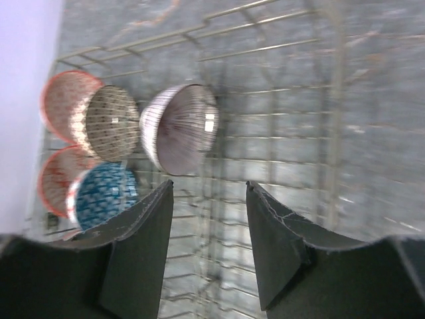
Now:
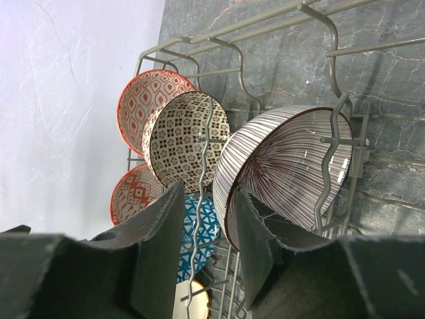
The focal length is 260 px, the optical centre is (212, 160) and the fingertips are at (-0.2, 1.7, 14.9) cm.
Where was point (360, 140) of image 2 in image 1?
[219, 107]
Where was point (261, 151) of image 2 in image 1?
[165, 118]
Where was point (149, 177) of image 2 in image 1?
[69, 163]
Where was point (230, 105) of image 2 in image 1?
[136, 99]
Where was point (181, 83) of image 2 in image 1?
[93, 83]
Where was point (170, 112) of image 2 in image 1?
[91, 103]
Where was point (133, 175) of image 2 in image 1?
[54, 161]
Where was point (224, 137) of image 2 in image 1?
[135, 122]
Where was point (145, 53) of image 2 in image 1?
[62, 57]
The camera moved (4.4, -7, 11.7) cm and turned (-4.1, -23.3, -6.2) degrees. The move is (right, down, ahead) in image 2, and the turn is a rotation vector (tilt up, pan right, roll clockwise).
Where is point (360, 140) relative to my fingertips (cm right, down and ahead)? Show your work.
Same point in image 1: (219, 107)
Lens distortion: small
Without the rotation = (219, 107) rotated by (4.1, 23.3, 6.2) degrees = (341, 88)
Disparity in y = 88 - 140 = -52 px
Pixels from centre = 88 - 160 = -72 px
Depth = (focal length * move down - pixels from centre * move ahead) / disparity = (260 * (-7) - (-72) * 11.7) / (-52) = (-1820 - (-842.4)) / (-52) = -977.6 / (-52) = 18.8 cm
Right of the camera = (x - centre x) * depth / focal length = (360 - 212) * 18.8 / 260 = 10.7 cm
Down from the camera = (y - centre y) * depth / focal length = (140 - 160) * 18.8 / 260 = -1.4 cm
Offset = (right, down, depth) - fingertips = (10.7, -1.4, 18.8) - (-0.2, 1.7, 14.9) = (10.9, -3.1, 3.9) cm
Would closing now pinch that exact spot? no
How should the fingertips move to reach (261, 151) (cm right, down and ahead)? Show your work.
Same point in image 1: (165, 118)
Lens distortion: small
Without the rotation = (165, 118) rotated by (4.1, 23.3, 6.2) degrees = (278, 99)
Disparity in y = 99 - 151 = -52 px
Pixels from centre = 99 - 160 = -61 px
Depth = (focal length * move down - pixels from centre * move ahead) / disparity = (260 * (-7) - (-61) * 11.7) / (-52) = (-1820 - (-713.7)) / (-52) = -1106.3 / (-52) = 21.3 cm
Right of the camera = (x - centre x) * depth / focal length = (261 - 212) * 21.3 / 260 = 4.0 cm
Down from the camera = (y - centre y) * depth / focal length = (151 - 160) * 21.3 / 260 = -0.7 cm
Offset = (right, down, depth) - fingertips = (4.0, -0.7, 21.3) - (-0.2, 1.7, 14.9) = (4.2, -2.4, 6.4) cm
Would closing now pinch that exact spot? no
